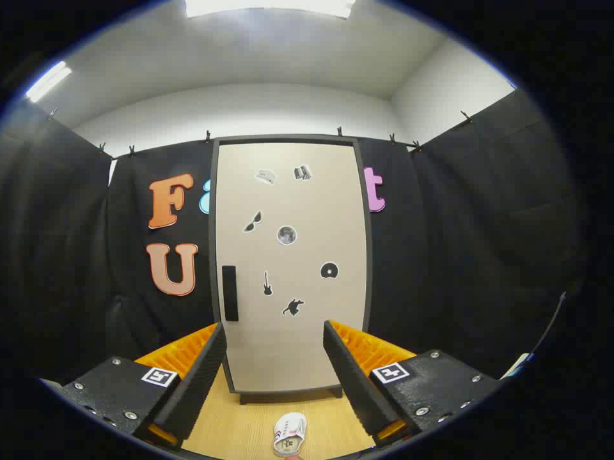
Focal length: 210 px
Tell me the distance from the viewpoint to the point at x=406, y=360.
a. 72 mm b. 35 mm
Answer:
a. 72 mm
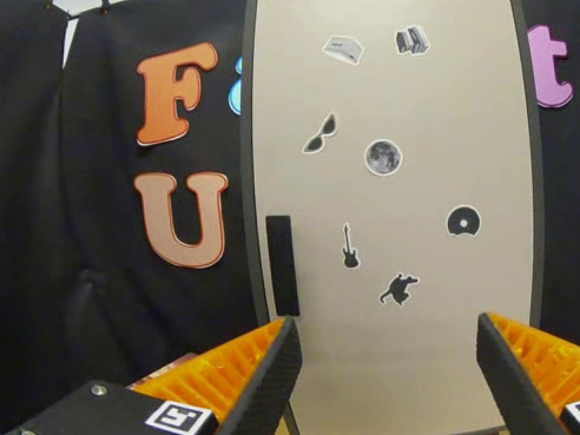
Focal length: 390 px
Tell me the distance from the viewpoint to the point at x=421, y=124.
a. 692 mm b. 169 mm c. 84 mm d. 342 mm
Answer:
d. 342 mm
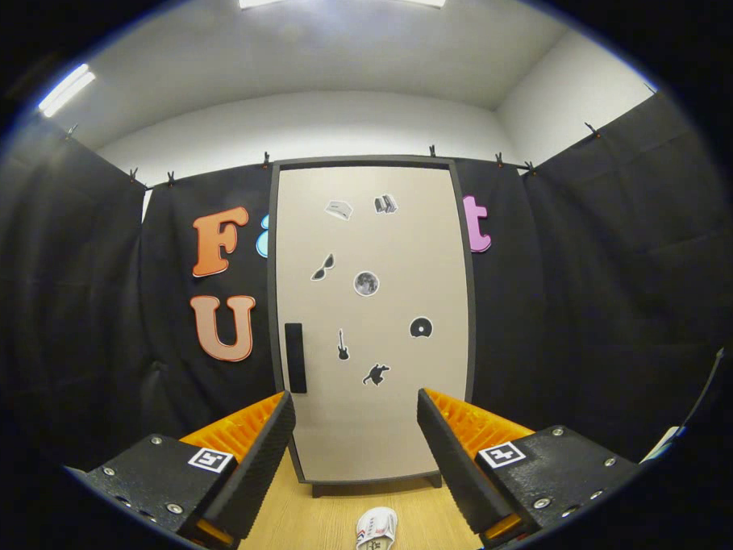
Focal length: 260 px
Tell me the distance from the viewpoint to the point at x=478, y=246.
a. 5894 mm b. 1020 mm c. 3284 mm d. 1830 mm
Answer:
b. 1020 mm
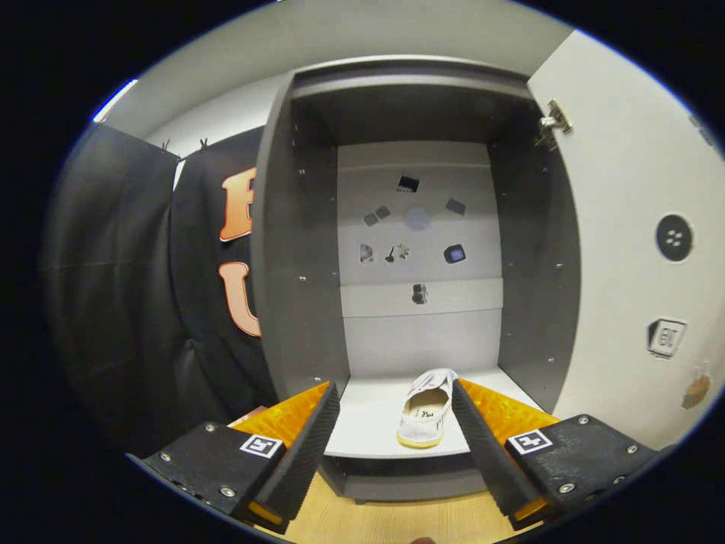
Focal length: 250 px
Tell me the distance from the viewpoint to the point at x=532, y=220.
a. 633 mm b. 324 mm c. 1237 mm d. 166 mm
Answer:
b. 324 mm
